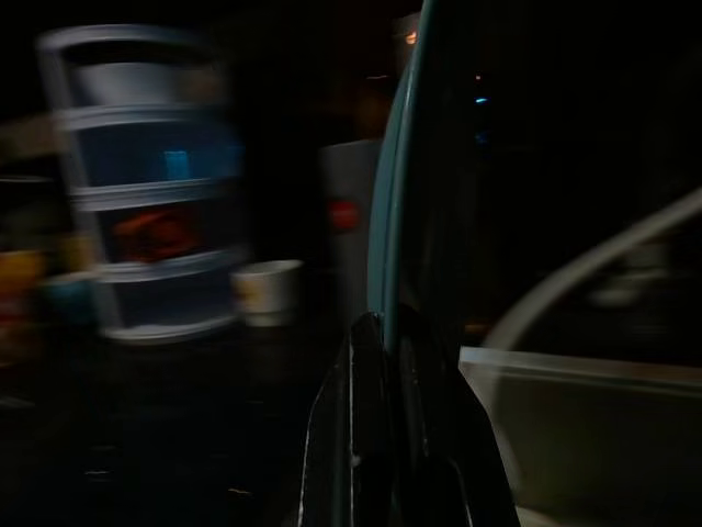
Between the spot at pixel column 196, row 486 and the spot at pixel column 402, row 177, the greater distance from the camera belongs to the spot at pixel column 196, row 486.
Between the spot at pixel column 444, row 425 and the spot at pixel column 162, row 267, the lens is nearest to the spot at pixel column 444, row 425.
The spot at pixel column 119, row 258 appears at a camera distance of 57.9 cm.
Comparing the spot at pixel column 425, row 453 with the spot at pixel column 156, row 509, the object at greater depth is the spot at pixel column 156, row 509.
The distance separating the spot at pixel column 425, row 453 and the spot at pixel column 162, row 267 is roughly 59.6 cm.
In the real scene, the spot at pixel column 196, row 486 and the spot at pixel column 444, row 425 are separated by 29.9 cm, point to point.
